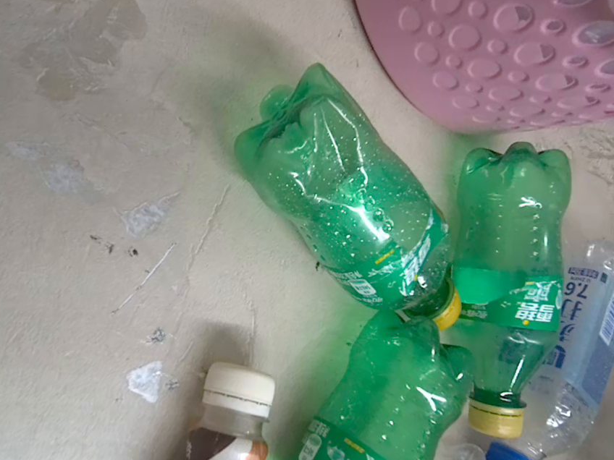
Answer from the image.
(1) camera to the spot at column 260, row 251 distance pls
In inches, please. Number only.
Solution: 10.0
(2) In this picture, how far from the camera is the spot at column 481, row 179? In inches, please. Number only.
Solution: 11.9
(3) what is distance of the spot at column 505, row 105 to the camera
In inches, please. Number only.
Solution: 10.5
(4) How far is the spot at column 124, row 201 from where the picture was taken? In inches, please. Number only.
Solution: 8.5
(5) What is the distance between the camera and the spot at column 557, row 275? In inches, please. Number only.
Solution: 11.3
